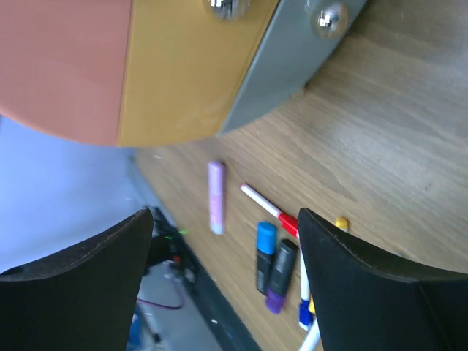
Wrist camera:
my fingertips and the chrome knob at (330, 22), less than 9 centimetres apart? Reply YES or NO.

NO

